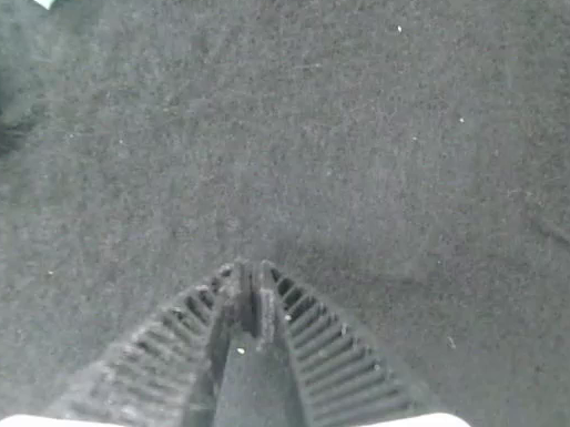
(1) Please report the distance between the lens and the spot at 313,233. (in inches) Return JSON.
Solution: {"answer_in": 5.7}
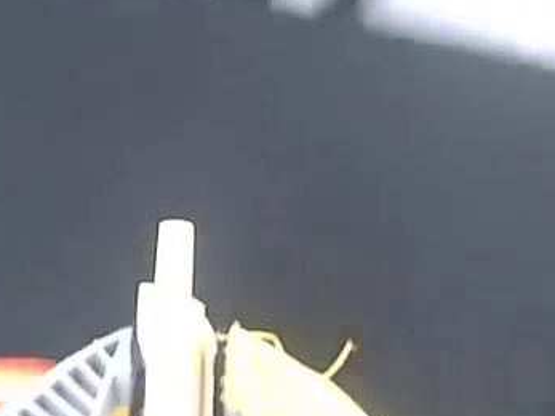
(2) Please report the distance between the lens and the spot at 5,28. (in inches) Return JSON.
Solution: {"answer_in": 13.8}
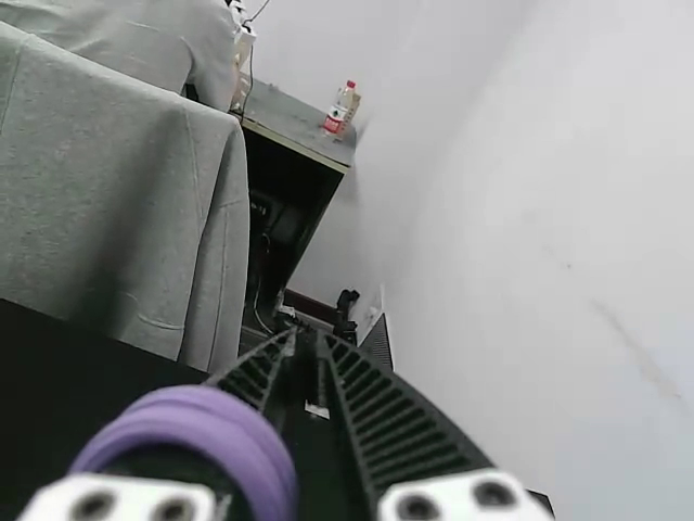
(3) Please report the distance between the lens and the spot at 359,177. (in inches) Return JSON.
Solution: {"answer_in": 71.0}
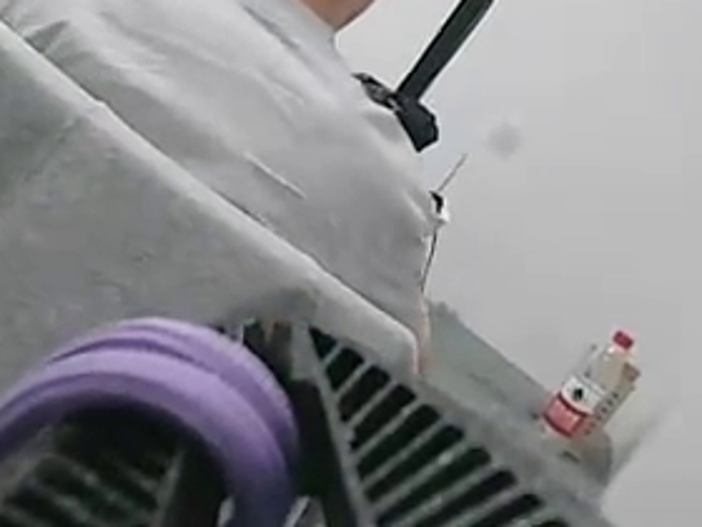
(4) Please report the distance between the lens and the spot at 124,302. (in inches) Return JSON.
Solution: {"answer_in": 28.6}
